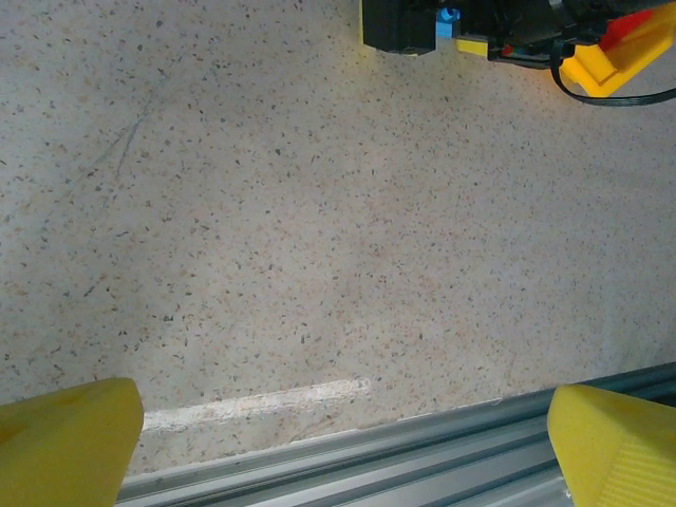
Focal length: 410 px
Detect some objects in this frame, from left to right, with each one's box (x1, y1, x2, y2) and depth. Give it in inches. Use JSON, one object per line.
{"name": "metal aluminum rail", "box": [116, 363, 676, 507], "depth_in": 14.3}
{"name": "blue plastic block", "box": [436, 8, 461, 39], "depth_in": 9.2}
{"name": "yellow plastic block", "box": [561, 3, 676, 97], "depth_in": 14.5}

